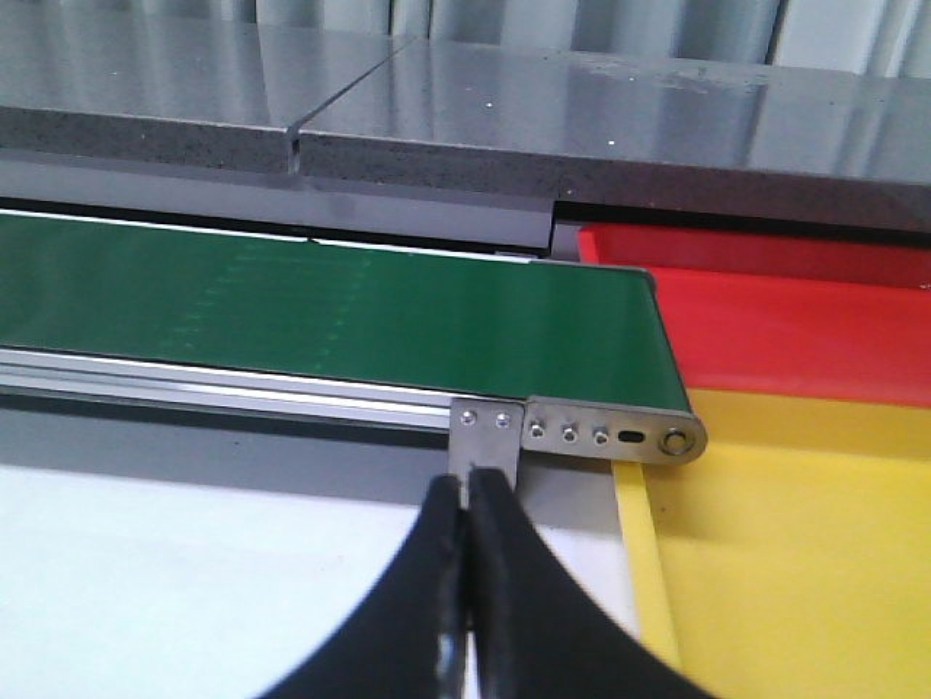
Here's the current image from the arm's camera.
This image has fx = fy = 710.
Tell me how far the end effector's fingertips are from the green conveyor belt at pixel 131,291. about 33.0 cm
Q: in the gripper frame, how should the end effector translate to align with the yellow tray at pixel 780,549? right: 14.5 cm, down: 14.3 cm
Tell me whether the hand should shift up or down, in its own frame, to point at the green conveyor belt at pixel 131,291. down
